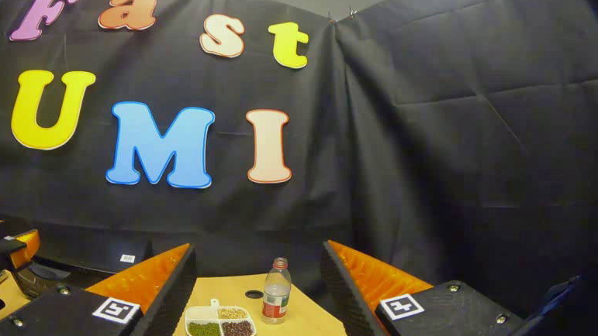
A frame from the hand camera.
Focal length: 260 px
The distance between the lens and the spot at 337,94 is 109.1 centimetres.
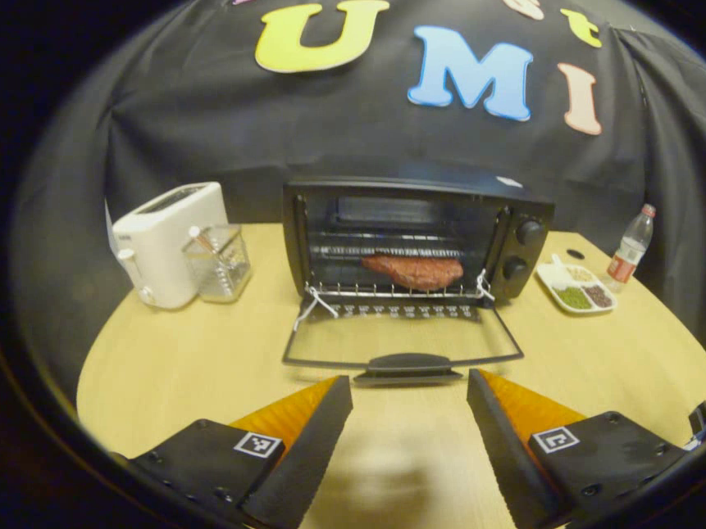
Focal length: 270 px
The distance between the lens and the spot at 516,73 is 42.9 centimetres.
